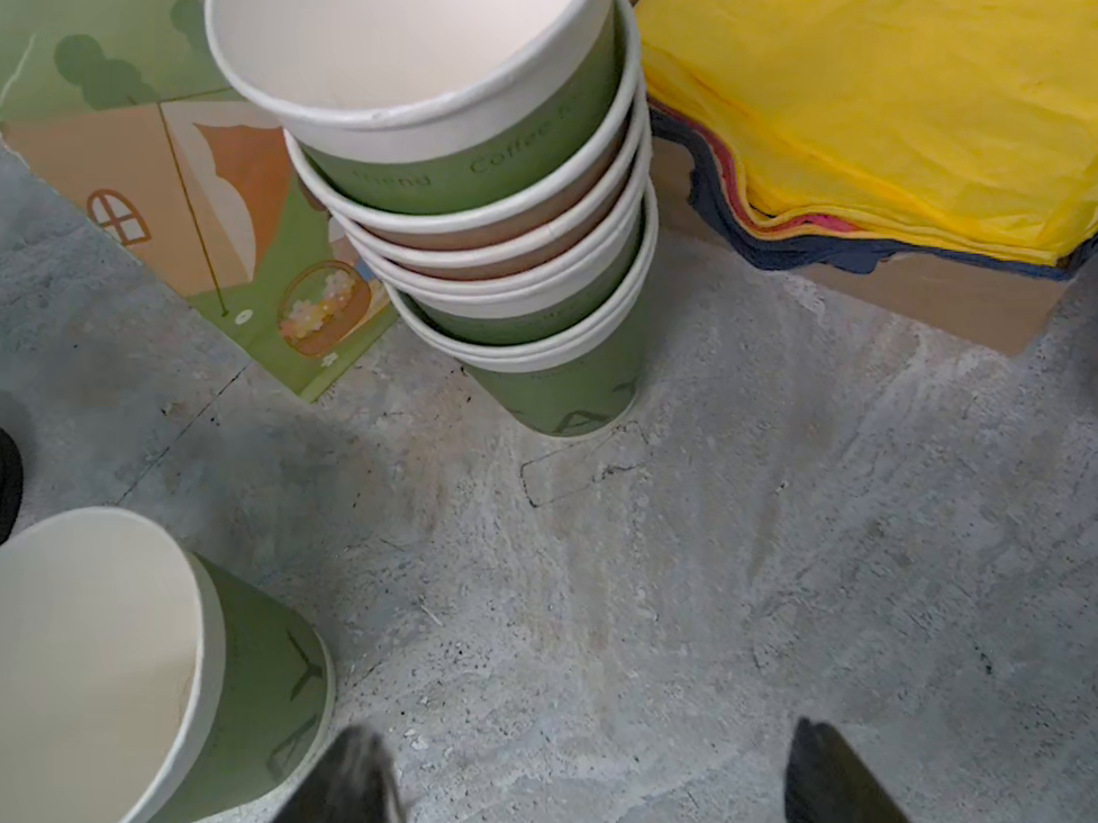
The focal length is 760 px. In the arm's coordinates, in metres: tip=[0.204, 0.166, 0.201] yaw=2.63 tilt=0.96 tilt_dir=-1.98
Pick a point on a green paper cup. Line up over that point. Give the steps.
Green paper cup: at (562, 383)
Spot straight below the gripper: (659, 768)
Error right in the image ~ -0.023 m
Error up in the image ~ 0.105 m
Image right, in the arm's axes = (cos(yaw), sin(yaw)) = (cos(2.63), sin(2.63)) = (-0.872, 0.490)
Image up, in the arm's axes = (-sin(yaw), cos(yaw)) = (-0.490, -0.872)
Move = error right * image right + error up * image up = -0.023 * (-0.872, 0.490) + 0.105 * (-0.490, -0.872) = (-0.031, -0.103) m
Goal = tip + move = (0.204, 0.166) + (-0.031, -0.103) = (0.173, 0.063) m
Length of the move = sqrt((-0.031)**2 + (-0.103)**2) = 0.108 m
Lined up already (within 0.02 m)? 0.108 >= 0.02, so no
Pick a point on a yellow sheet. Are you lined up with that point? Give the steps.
Yellow sheet: at (914, 9)
Spot straight below the gripper: (659, 768)
Error right in the image ~ 0.129 m
Error up in the image ~ 0.279 m
Image right, in the arm's axes = (cos(yaw), sin(yaw)) = (cos(2.63), sin(2.63)) = (-0.872, 0.490)
Image up, in the arm's axes = (-sin(yaw), cos(yaw)) = (-0.490, -0.872)
Move = error right * image right + error up * image up = 0.129 * (-0.872, 0.490) + 0.279 * (-0.490, -0.872) = (-0.249, -0.180) m
Goal = tip + move = (0.204, 0.166) + (-0.249, -0.180) = (-0.045, -0.014) m
Length of the move = sqrt((-0.249)**2 + (-0.180)**2) = 0.307 m
Lined up (within 0.02 m)? 0.307 >= 0.02, so no
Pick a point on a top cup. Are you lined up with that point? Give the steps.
Top cup: at (411, 23)
Spot straight below the gripper: (659, 768)
Error right in the image ~ -0.047 m
Error up in the image ~ 0.159 m
Image right, in the arm's axes = (cos(yaw), sin(yaw)) = (cos(2.63), sin(2.63)) = (-0.872, 0.490)
Image up, in the arm's axes = (-sin(yaw), cos(yaw)) = (-0.490, -0.872)
Move = error right * image right + error up * image up = -0.047 * (-0.872, 0.490) + 0.159 * (-0.490, -0.872) = (-0.037, -0.162) m
Goal = tip + move = (0.204, 0.166) + (-0.037, -0.162) = (0.167, 0.004) m
Length of the move = sqrt((-0.037)**2 + (-0.162)**2) = 0.166 m
Lined up (within 0.02 m)? 0.166 >= 0.02, so no
